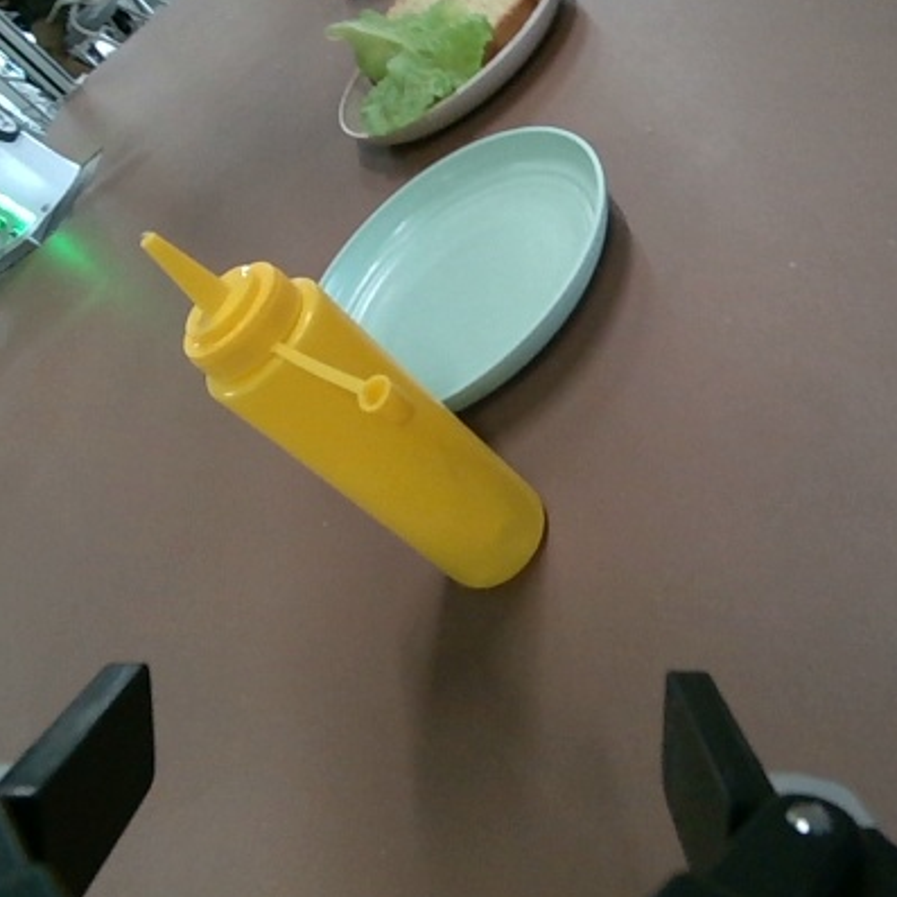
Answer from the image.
Which is the shorter reach from the fingertips, the mint green plate at (464, 274) or the yellow squeeze bottle at (279, 353)? the yellow squeeze bottle
